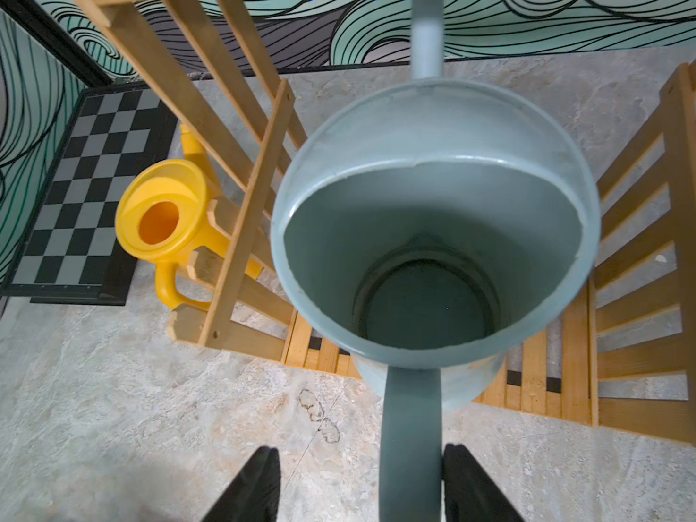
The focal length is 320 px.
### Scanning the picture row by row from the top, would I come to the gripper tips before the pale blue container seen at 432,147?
nope

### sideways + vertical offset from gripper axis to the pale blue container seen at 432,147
1.0 in right, 3.0 in up

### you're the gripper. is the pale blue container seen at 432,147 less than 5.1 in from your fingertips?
yep

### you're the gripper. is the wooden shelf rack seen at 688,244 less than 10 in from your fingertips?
yep

